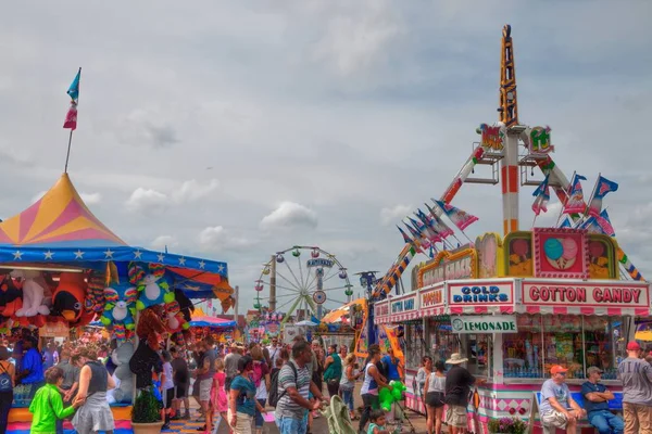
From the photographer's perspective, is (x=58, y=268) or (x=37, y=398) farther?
(x=58, y=268)

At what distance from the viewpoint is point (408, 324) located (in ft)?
55.7

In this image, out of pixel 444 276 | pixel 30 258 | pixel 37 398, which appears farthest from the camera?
pixel 444 276

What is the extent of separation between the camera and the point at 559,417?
9523 mm

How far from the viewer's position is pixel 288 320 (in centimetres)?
5078

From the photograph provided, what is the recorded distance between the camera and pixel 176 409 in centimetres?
1348

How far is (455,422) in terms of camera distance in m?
9.99

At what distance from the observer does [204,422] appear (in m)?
12.9

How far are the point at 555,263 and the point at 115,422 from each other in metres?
7.84

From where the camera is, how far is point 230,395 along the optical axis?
7.44m

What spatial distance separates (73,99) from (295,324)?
22768 mm

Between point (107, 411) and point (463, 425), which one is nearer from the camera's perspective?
point (107, 411)

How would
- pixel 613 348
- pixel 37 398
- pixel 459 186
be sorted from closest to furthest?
pixel 37 398
pixel 613 348
pixel 459 186

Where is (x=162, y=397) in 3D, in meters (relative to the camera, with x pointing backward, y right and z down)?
(-11.82, -2.87, 3.17)

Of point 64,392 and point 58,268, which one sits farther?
point 58,268

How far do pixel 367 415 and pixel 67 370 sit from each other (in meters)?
4.60

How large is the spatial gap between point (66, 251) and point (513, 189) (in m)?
13.2

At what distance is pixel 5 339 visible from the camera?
1478 centimetres

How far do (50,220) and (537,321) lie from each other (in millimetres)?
8566

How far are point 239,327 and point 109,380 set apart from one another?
102 ft

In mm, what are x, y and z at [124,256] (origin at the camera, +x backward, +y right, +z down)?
(-9594, -2870, 565)

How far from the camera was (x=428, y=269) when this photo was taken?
1639cm

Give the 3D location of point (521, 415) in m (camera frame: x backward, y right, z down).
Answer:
(-10.98, 3.18, 3.23)
